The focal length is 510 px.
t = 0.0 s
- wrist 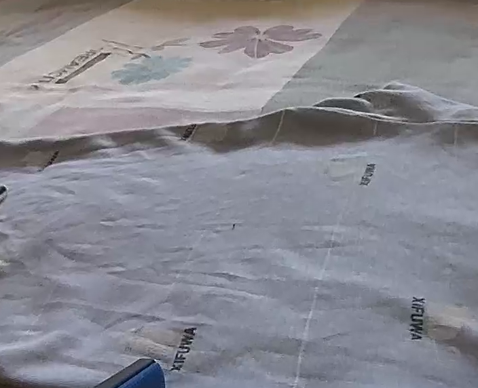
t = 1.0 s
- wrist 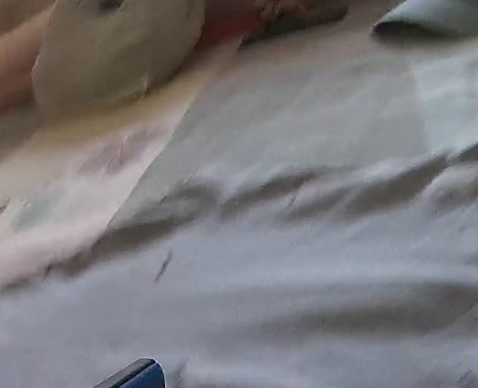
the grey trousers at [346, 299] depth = 186mm
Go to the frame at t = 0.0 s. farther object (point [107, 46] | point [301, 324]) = point [107, 46]
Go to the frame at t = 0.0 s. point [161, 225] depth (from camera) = 224mm
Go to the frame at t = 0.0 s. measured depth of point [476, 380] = 136mm
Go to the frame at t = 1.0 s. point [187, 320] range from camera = 206mm
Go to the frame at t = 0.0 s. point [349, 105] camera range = 284mm
